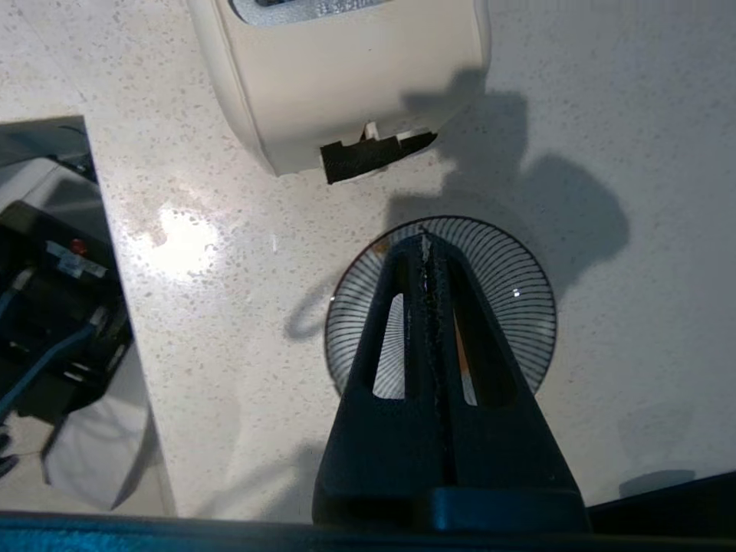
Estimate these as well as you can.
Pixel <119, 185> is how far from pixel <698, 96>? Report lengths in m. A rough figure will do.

approx. 0.46 meters

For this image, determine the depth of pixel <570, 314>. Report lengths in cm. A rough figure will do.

approx. 42 centimeters

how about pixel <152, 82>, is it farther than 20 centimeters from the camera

yes

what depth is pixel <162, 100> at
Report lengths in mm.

approx. 350 millimeters

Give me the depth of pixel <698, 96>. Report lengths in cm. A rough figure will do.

approx. 41 centimeters

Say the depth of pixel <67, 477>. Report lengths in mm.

approx. 975 millimeters

